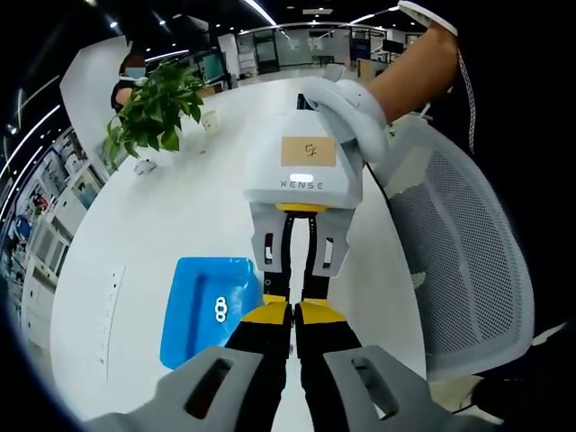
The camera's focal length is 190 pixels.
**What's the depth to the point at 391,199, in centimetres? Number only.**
40.7

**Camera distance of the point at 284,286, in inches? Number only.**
6.3

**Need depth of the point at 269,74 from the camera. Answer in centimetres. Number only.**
441.8

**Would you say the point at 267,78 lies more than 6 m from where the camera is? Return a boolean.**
false

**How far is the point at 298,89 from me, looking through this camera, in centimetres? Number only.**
98.3

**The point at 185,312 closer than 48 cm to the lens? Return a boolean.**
true

